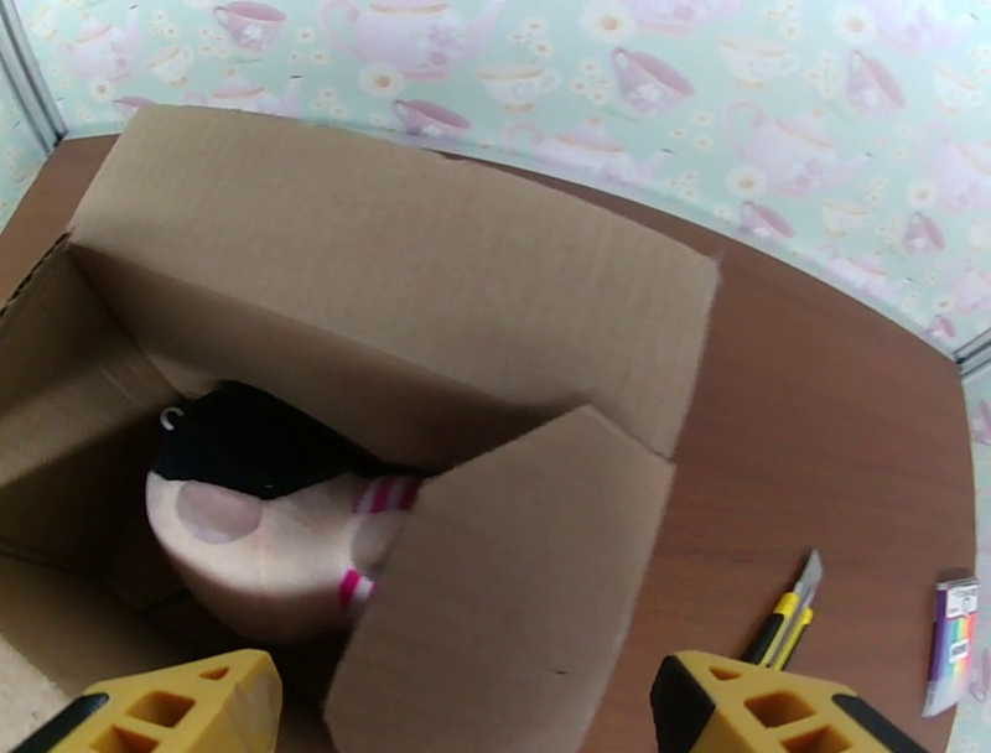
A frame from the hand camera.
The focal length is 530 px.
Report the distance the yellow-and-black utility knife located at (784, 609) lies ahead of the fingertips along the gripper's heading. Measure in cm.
~13.7 cm.
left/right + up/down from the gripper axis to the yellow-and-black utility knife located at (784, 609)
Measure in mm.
Right 205 mm; down 163 mm.
